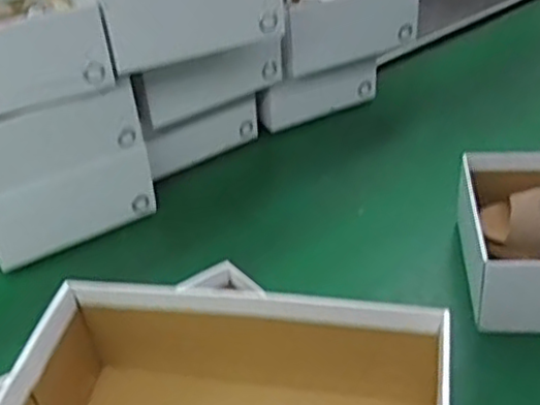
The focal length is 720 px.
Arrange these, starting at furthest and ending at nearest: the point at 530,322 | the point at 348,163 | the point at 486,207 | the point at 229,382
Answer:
the point at 348,163 → the point at 486,207 → the point at 530,322 → the point at 229,382

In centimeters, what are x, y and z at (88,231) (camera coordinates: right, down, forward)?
(-25.7, 4.2, 100.4)

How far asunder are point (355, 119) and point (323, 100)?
0.075 meters

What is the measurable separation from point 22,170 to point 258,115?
434mm

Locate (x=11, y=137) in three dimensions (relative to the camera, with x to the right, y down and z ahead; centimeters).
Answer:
(-32.2, -8.1, 88.3)

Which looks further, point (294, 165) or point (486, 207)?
point (294, 165)

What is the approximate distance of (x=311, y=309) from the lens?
0.542 m

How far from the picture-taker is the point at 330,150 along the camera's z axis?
1267 mm

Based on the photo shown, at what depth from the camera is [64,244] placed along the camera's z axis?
3.266 feet

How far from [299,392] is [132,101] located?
0.509 meters

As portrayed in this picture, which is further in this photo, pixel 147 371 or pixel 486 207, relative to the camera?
pixel 486 207

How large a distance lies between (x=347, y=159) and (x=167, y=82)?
40.1 centimetres

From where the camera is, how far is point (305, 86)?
1.213m

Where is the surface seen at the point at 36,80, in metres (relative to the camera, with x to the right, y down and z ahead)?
(-0.287, -0.150, 0.871)

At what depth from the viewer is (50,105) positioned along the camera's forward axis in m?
0.888

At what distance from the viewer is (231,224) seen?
1.175 meters

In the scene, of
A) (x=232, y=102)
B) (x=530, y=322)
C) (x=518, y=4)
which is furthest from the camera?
(x=518, y=4)

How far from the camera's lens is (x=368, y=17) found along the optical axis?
120.0cm

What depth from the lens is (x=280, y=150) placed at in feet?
4.070

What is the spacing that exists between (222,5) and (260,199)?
1.179 feet

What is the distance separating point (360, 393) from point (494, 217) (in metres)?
0.396

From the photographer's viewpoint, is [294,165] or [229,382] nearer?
[229,382]

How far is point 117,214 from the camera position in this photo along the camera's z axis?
40.15 inches
